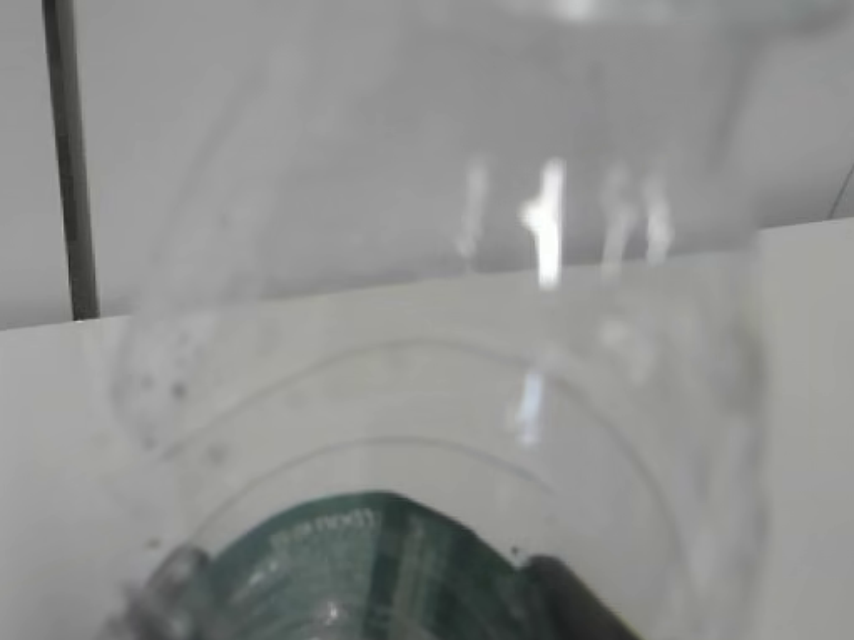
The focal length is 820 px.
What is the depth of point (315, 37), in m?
0.266
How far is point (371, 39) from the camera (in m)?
0.275
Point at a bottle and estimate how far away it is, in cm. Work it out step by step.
Location: (438, 376)
Opposite edges: (121, 351), (761, 440)
Size in pixels = sqrt((761 - 121)**2 + (440 - 351)**2) = 646 px
True size ~ 21.3 cm
Distance = focal length * true size / size in pixels = 820 * 21.3 / 646 = 27.0 cm
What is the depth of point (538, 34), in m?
0.309
